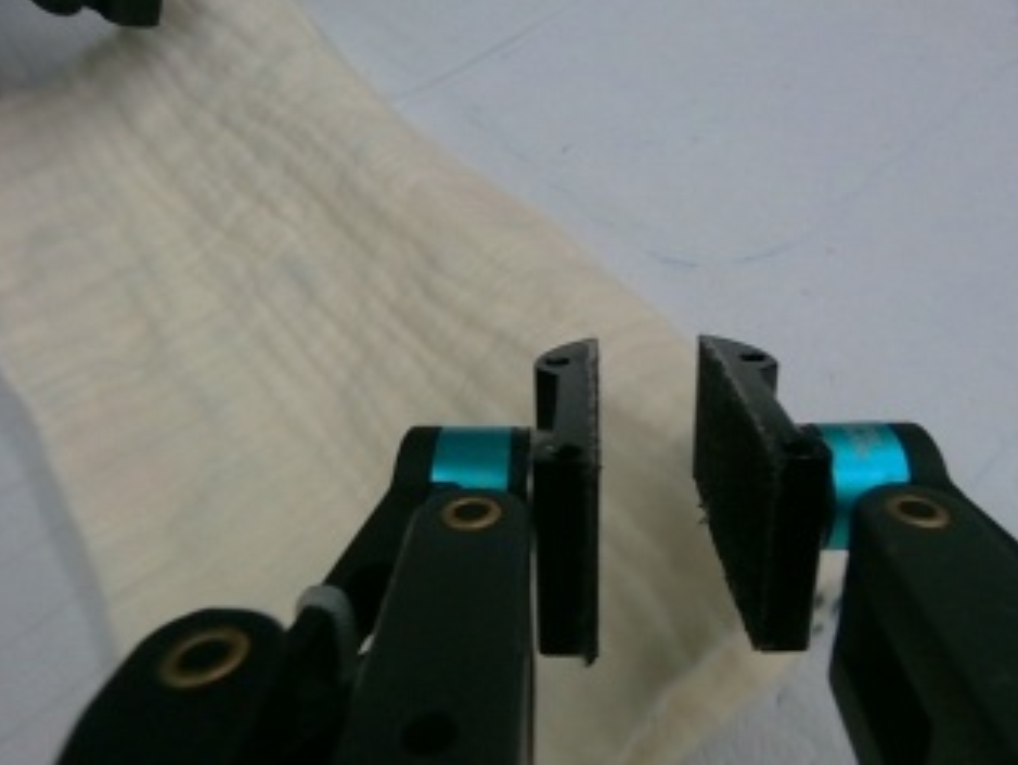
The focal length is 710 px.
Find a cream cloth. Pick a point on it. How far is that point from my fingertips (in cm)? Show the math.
Where the fingertips would meet: pixel (630, 415), depth ≈ 11.2 cm
Cream cloth: pixel (268, 291), depth ≈ 20.4 cm
Forward = object depth − fingertip depth = 20.4 − 11.2 = 9.2 cm
Right of the fingertips ≈ -9.8 cm
Down from the fingertips ≈ -3.0 cm
Straight-line distance = √(forward² + right² + down²) = √(9.2² + (-9.8)² + (-3.0)²) = 13.8 cm
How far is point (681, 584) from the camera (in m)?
0.132
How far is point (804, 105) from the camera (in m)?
0.221
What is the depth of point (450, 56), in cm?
25.6
